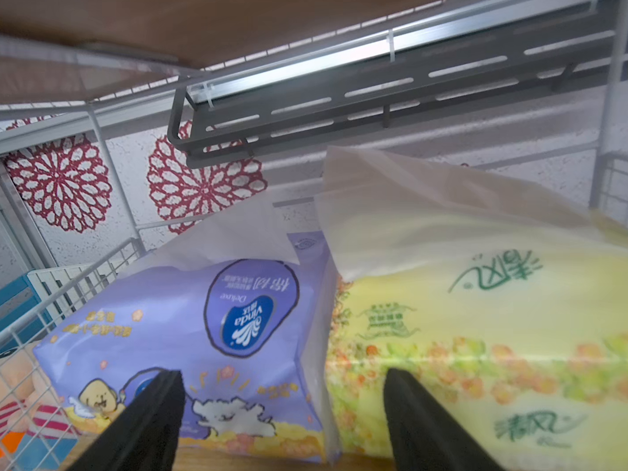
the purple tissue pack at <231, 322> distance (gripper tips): 4 centimetres
